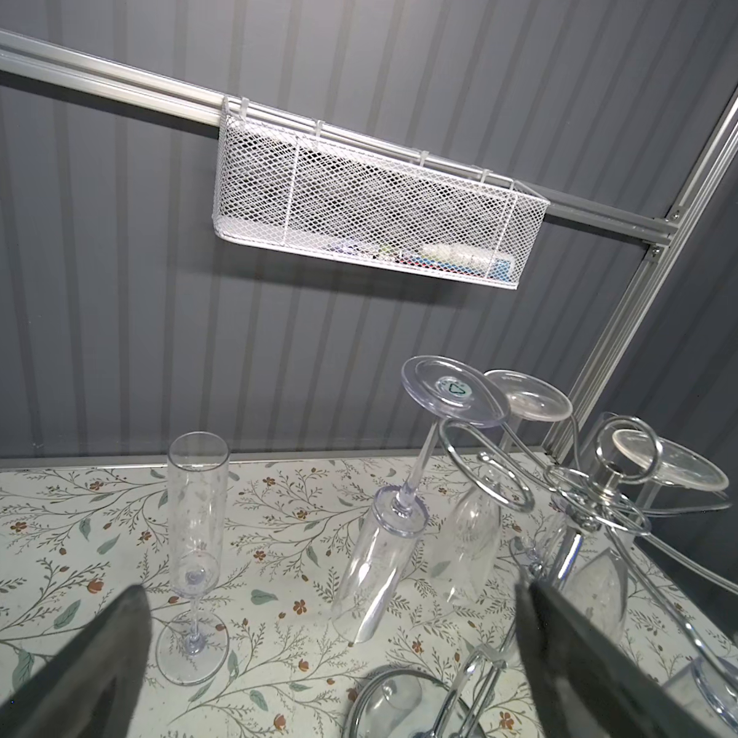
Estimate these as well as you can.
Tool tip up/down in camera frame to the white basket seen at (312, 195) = up
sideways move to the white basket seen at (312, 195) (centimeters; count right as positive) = -1.8
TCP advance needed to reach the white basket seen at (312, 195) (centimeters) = 38.7
